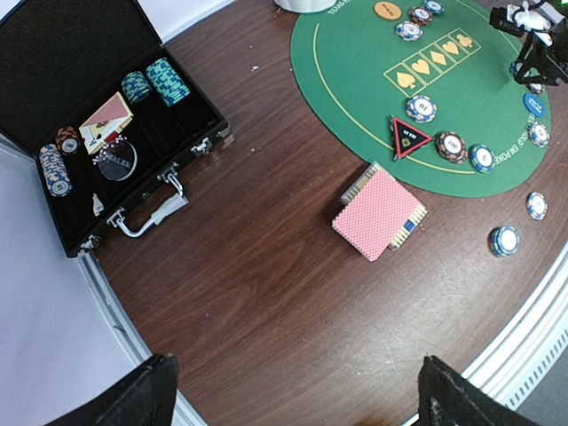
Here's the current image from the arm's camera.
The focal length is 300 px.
[request] How far off is pixel x=57, y=243 from whoever took this picture? Answer in a sentence.
[reply] From the viewpoint of this photo, pixel x=57, y=243 is 37.8 cm away.
[request] In terms of depth, which comes first from the camera: pixel x=461, y=309 or pixel x=484, y=72? Answer in a sentence.
[reply] Of the two, pixel x=461, y=309 and pixel x=484, y=72, the one nearest the camera is pixel x=461, y=309.
[request] How far is pixel x=62, y=163 from where the picture was taken? Answer in a sentence.
[reply] Pixel x=62, y=163 has a depth from the camera of 37.2 cm.
[request] From where this photo was taken, how far away is pixel x=418, y=155? Answer in a sentence.
[reply] The distance from the camera to pixel x=418, y=155 is 37.4 cm.
